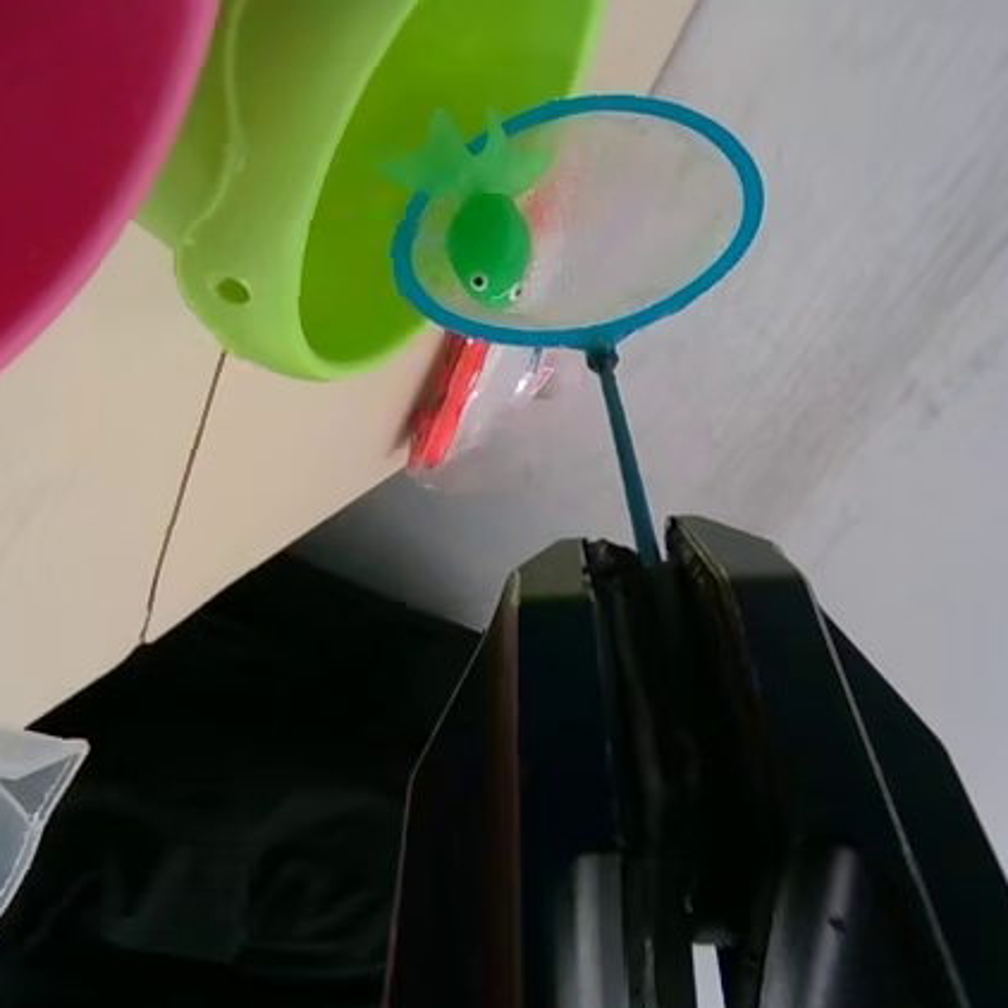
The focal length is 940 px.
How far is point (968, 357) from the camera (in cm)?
66.4
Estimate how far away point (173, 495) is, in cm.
36.4
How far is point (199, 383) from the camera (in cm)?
32.4
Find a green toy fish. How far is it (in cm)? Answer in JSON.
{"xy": [488, 230], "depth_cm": 18.9}
